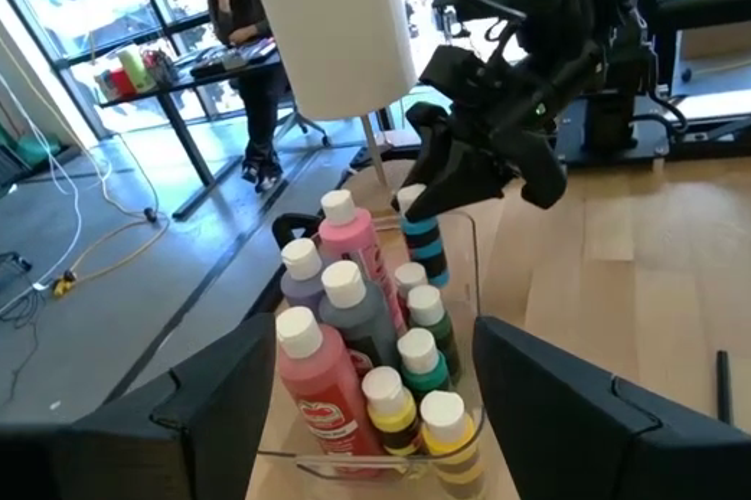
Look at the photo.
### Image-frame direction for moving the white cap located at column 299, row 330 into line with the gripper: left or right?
Right

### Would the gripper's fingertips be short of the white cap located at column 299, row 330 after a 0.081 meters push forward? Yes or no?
Yes

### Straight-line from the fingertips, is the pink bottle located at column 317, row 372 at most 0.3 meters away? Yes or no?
Yes

